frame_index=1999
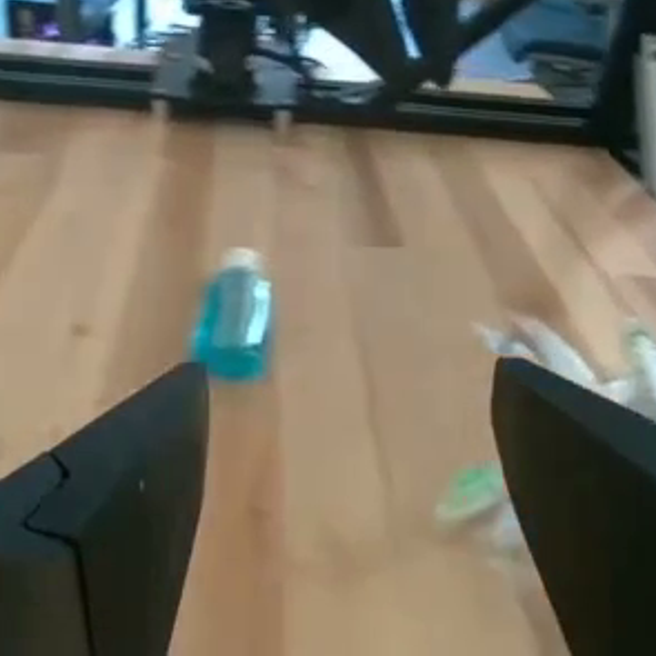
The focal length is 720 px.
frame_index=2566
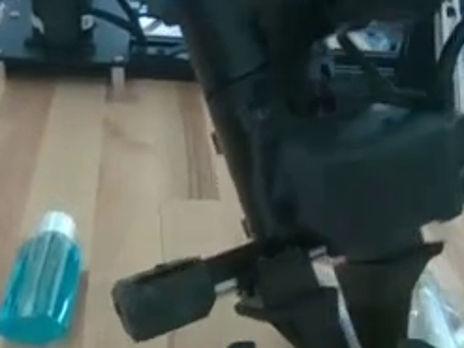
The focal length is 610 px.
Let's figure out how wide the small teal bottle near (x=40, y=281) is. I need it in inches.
1.5in
